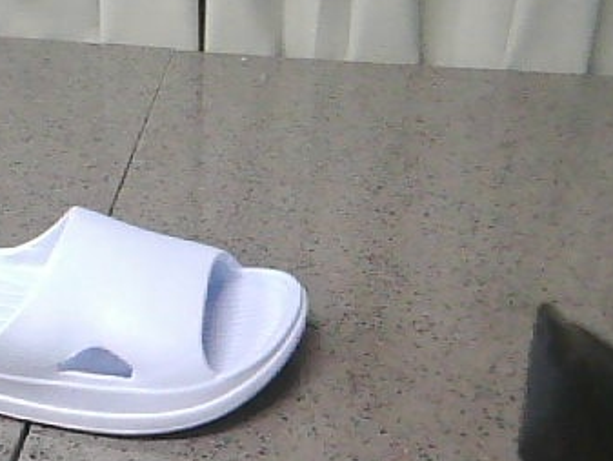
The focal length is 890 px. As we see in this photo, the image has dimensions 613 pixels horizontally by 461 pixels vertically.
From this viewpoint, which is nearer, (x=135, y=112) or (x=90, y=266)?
(x=90, y=266)

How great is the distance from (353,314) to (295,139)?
0.643ft

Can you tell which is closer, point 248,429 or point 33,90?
point 248,429

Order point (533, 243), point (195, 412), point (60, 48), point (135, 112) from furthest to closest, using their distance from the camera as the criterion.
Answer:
point (60, 48) > point (135, 112) > point (533, 243) > point (195, 412)

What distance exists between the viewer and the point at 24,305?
1.245 feet

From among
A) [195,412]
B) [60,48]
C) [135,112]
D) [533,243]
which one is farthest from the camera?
[60,48]

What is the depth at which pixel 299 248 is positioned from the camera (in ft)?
1.72

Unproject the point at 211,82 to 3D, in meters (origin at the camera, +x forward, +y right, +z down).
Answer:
(0.708, -0.075, -0.118)

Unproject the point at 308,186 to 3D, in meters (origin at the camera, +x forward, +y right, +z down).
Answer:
(0.584, 0.001, -0.028)

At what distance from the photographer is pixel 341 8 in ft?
2.45

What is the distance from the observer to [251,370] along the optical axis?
1.304 feet

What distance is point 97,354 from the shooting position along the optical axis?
385mm

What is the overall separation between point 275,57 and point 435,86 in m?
0.14

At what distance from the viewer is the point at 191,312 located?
403mm

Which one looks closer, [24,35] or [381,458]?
[381,458]

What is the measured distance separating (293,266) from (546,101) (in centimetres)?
31.6

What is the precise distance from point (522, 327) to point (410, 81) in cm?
31.1

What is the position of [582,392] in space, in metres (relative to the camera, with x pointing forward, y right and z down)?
(0.103, 0.030, 0.017)

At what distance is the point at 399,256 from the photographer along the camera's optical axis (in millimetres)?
526

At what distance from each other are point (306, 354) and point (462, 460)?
0.291 feet

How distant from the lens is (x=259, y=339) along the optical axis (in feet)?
1.36

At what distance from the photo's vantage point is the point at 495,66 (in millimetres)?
772

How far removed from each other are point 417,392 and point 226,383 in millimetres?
95
